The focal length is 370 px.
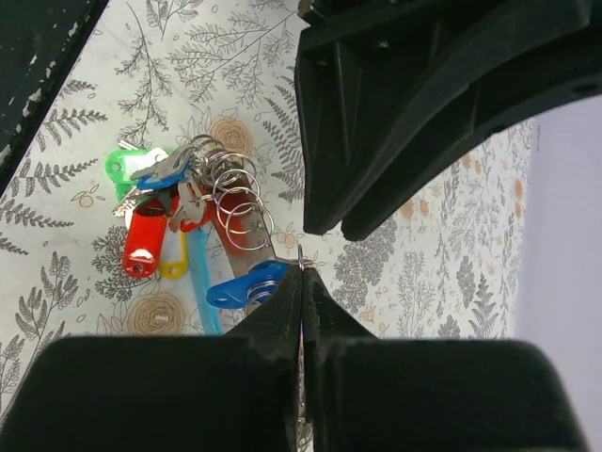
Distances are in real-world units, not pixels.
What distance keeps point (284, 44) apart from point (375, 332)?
30.1 cm

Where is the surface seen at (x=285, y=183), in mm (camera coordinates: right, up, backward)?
(-17, 42, -326)

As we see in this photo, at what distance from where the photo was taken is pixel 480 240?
560mm

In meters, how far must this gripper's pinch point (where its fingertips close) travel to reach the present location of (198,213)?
0.07

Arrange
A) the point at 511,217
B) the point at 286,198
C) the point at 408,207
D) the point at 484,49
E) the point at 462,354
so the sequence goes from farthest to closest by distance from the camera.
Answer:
the point at 511,217, the point at 408,207, the point at 286,198, the point at 484,49, the point at 462,354

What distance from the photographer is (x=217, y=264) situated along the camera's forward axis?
28.0cm

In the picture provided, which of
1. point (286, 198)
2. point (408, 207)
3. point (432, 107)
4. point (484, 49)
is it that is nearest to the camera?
point (484, 49)

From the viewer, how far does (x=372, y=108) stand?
5.54 inches

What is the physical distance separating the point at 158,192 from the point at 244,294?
8.9cm

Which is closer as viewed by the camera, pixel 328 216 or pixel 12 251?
pixel 328 216

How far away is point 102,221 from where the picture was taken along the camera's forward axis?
0.759ft

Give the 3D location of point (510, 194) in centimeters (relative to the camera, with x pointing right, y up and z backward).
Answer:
(36.3, 6.3, -64.4)

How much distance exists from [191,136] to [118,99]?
0.05m

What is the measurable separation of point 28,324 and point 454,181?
19.70 inches

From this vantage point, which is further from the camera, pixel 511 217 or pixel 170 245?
pixel 511 217

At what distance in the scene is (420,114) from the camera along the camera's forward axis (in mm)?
128

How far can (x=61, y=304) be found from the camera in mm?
215

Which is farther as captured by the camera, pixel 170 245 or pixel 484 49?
pixel 170 245

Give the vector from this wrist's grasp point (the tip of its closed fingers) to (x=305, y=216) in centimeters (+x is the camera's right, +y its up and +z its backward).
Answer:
(0.1, 2.5, -1.7)

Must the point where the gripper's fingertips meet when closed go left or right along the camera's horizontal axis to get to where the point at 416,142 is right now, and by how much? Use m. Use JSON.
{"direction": "right", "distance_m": 0.049}

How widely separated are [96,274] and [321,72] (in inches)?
7.12

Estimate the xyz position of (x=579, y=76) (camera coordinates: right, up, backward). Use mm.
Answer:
(92, 51, -122)

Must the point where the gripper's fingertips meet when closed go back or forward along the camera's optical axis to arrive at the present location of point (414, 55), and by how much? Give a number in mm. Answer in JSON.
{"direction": "back", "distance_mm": 20}

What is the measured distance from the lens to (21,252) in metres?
0.20

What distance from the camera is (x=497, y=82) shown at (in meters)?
0.14

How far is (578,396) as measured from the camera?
0.55 meters

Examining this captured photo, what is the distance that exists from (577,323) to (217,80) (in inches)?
25.36
